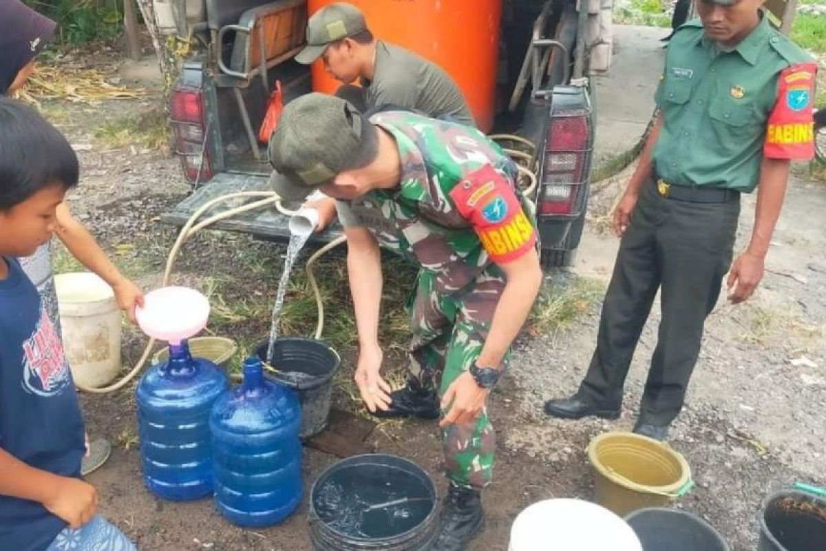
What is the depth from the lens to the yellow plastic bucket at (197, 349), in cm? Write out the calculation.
Opposite edges: (154, 353), (234, 355)
Actual size across the view ≈ 36.6 cm
Size in pixels = √((234 − 154)² + (355 − 353)²) = 80 px
Focal length ≈ 770 px
Distance from the camera = focal length × actual size ÷ size in pixels = 770 × 36.6 ÷ 80 = 352.3 cm
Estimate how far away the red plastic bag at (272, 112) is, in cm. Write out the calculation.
Opposite edges: (281, 83), (259, 142)
Actual size across the view ≈ 37.4 cm
Size in pixels = √((281 − 259)² + (142 − 83)²) = 63 px
Distance from the camera = focal length × actual size ÷ size in pixels = 770 × 37.4 ÷ 63 = 457.1 cm
